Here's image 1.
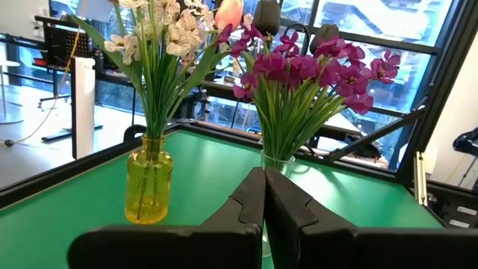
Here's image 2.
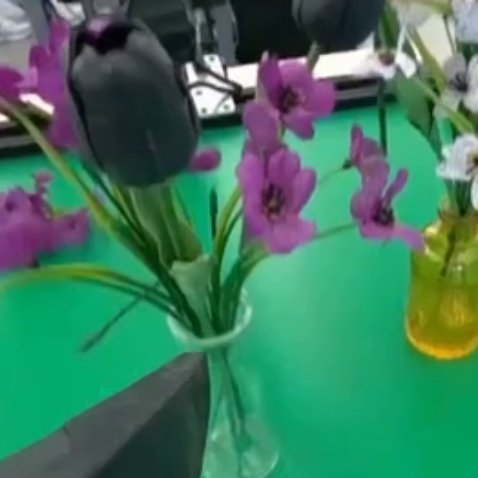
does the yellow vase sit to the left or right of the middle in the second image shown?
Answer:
right
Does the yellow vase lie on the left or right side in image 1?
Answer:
left
